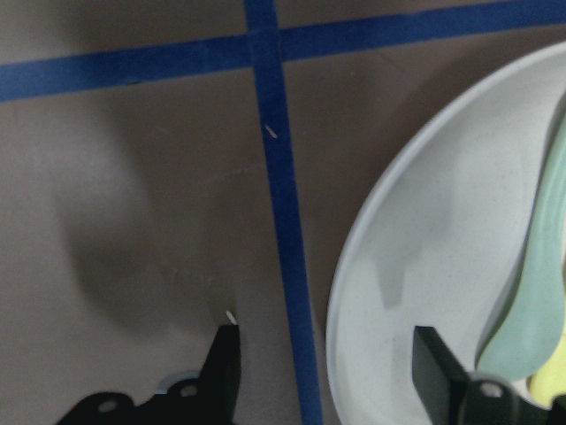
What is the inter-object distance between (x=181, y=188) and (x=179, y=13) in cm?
5.5

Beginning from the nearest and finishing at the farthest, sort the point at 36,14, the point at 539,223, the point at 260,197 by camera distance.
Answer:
1. the point at 36,14
2. the point at 260,197
3. the point at 539,223

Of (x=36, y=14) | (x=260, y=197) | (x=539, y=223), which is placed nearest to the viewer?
(x=36, y=14)

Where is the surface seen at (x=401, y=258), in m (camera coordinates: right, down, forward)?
(0.046, 0.019, 0.165)

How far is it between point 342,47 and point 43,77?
9.6cm

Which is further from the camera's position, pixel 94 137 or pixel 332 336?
pixel 332 336

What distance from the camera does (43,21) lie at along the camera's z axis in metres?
0.116

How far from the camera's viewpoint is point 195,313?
0.526 ft

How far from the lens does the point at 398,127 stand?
0.157 metres

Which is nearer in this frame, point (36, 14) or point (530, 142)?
point (36, 14)

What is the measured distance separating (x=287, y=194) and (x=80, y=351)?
0.098 m

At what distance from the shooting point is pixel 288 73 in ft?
0.459

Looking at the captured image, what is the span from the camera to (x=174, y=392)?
10.9 cm

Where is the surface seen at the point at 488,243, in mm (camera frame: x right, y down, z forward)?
(86, 14, 175)

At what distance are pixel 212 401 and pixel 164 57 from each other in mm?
103

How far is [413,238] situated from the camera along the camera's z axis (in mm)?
163

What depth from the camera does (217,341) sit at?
140 mm

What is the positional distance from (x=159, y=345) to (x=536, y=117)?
0.173 metres

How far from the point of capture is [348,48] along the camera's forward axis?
0.467ft

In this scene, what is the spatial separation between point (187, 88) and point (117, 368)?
4.33 inches

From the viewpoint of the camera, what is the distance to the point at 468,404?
0.342 ft

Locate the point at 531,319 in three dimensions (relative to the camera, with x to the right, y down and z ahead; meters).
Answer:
(0.112, 0.049, 0.187)
